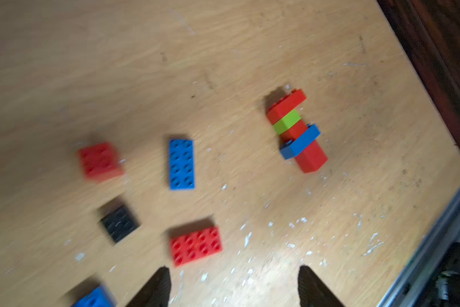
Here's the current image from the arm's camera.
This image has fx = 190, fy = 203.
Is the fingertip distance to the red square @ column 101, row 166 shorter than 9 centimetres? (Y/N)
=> N
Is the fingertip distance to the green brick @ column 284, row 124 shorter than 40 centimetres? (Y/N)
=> Y
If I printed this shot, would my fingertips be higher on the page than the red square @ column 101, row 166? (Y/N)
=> N
